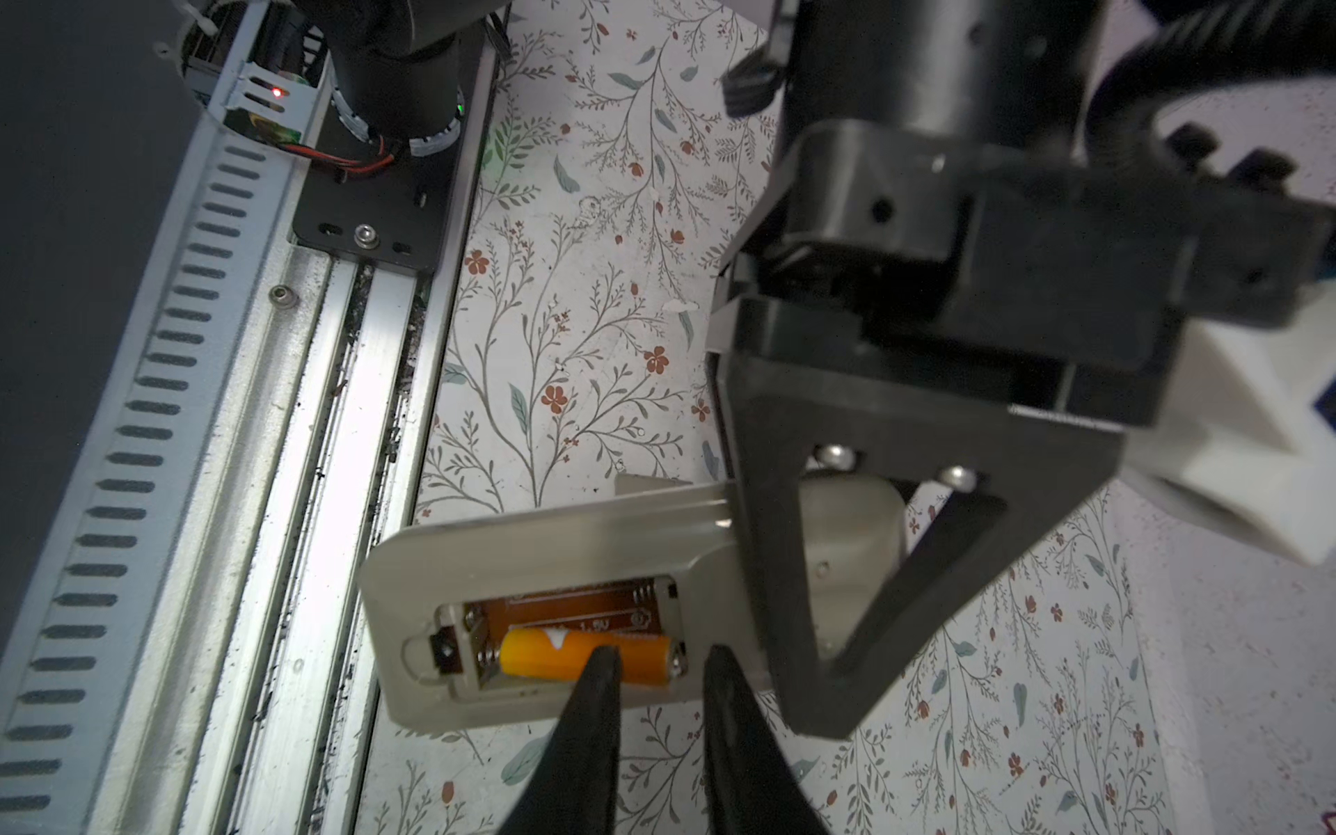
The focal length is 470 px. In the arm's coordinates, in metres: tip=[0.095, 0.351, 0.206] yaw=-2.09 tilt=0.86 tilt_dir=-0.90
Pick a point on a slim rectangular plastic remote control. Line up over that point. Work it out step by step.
Slim rectangular plastic remote control: pixel (578, 534)
Where the gripper would land: (641, 664)
Gap right in the picture ~ -0.015 m
Gap up in the picture ~ 0.025 m
Picture right, in the arm's axes = (cos(yaw), sin(yaw)) = (cos(-2.09), sin(-2.09)) = (-0.496, -0.868)
Picture up, in the arm's axes = (-sin(yaw), cos(yaw)) = (0.868, -0.496)
Move = gap right * picture right + gap up * picture up = -0.015 * (-0.496, -0.868) + 0.025 * (0.868, -0.496) = (0.029, 0.001) m
Target = tip + move = (0.095, 0.351) + (0.029, 0.001) = (0.124, 0.352) m
Distance to move = sqrt(0.029**2 + 0.001**2) = 0.029 m
Lined up before the move (within 0.02 m)? 0.029 >= 0.02, so no
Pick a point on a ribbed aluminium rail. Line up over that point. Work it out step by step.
Ribbed aluminium rail: pixel (239, 433)
Where the gripper would land: (641, 664)
Gap right in the picture ~ -0.139 m
Gap up in the picture ~ 0.076 m
Picture right, in the arm's axes = (cos(yaw), sin(yaw)) = (cos(-2.09), sin(-2.09)) = (-0.496, -0.868)
Picture up, in the arm's axes = (-sin(yaw), cos(yaw)) = (0.868, -0.496)
Move = gap right * picture right + gap up * picture up = -0.139 * (-0.496, -0.868) + 0.076 * (0.868, -0.496) = (0.135, 0.083) m
Target = tip + move = (0.095, 0.351) + (0.135, 0.083) = (0.230, 0.434) m
Distance to move = sqrt(0.135**2 + 0.083**2) = 0.158 m
Lined up before the move (within 0.02 m)? 0.158 >= 0.02, so no
